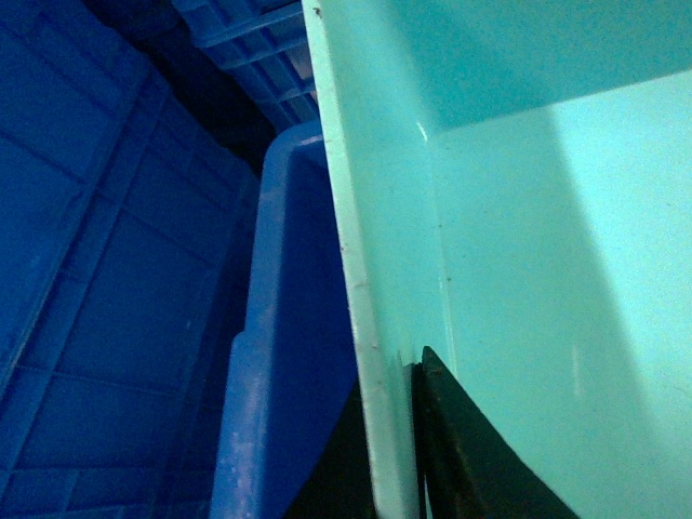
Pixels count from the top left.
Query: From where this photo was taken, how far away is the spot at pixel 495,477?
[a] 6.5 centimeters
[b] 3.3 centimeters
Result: [a] 6.5 centimeters
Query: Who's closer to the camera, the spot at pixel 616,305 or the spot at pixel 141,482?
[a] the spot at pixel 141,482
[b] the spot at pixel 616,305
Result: [b] the spot at pixel 616,305
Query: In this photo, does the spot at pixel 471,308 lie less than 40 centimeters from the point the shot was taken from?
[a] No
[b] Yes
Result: [b] Yes
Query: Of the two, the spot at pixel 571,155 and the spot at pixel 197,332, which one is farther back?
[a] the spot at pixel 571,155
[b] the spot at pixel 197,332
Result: [b] the spot at pixel 197,332
